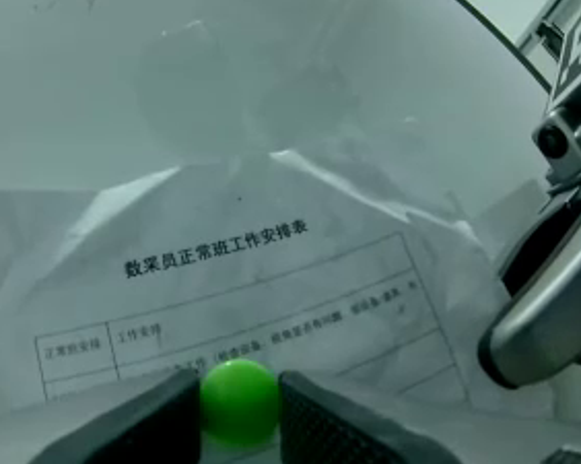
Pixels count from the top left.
Query: The surface at (126, 110) is less than 0.3m from camera, true?
Result: yes
Query: What's farther from the viewpoint: the surface at (89, 267) or the surface at (396, 143)?
Result: the surface at (396, 143)
Query: How far back from the lens is the surface at (17, 79), in m?
Result: 0.118m
